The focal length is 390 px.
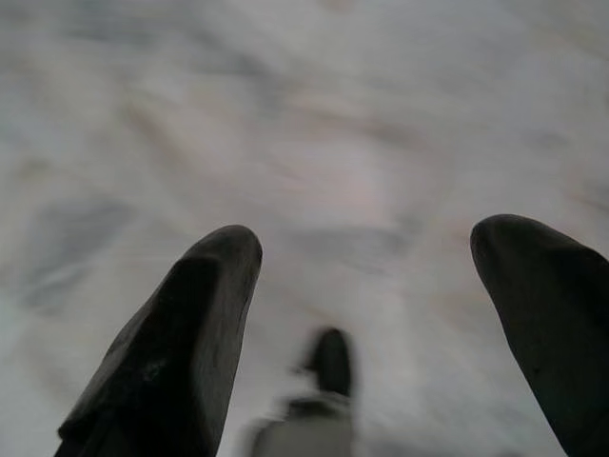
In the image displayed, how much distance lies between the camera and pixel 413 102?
2.690 feet

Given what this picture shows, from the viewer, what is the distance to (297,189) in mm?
799

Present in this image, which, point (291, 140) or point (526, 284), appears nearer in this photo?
point (526, 284)

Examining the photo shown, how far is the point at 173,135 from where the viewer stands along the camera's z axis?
821 mm

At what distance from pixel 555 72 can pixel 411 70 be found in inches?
12.08

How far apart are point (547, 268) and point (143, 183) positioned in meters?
0.843

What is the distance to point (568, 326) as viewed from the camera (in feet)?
0.216

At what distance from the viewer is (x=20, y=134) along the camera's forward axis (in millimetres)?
844

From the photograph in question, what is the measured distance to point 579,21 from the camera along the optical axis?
2.719 feet

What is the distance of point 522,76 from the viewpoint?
0.822 metres

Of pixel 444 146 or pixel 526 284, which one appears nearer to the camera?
pixel 526 284

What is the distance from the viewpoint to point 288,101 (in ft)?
2.697

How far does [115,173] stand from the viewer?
2.690ft

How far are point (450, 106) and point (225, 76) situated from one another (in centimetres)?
48.8

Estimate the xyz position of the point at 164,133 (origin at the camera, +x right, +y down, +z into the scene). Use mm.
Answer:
(-301, -199, 823)

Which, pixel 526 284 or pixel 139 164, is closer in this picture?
pixel 526 284

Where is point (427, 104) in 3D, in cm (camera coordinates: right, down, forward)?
(26.3, -26.1, 81.9)

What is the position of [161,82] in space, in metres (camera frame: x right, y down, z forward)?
(-0.312, -0.314, 0.836)

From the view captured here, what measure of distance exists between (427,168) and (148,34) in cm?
67.7

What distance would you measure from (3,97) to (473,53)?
3.414 ft

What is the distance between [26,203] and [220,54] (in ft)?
1.731
